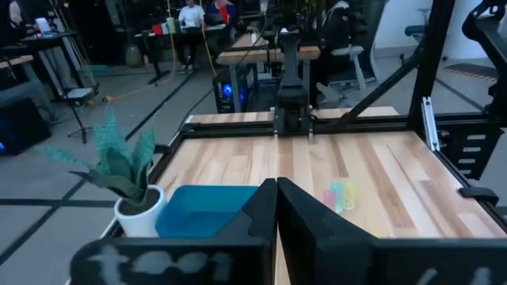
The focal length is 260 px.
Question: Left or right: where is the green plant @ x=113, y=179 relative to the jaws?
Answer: It's left for the green plant @ x=113, y=179.

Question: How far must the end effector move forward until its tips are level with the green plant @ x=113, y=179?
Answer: The green plant @ x=113, y=179 is 26.2 centimeters ahead.

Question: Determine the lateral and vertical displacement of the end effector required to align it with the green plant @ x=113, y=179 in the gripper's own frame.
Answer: It's 23.4 centimeters to the left and 13.3 centimeters down in the gripper's frame.

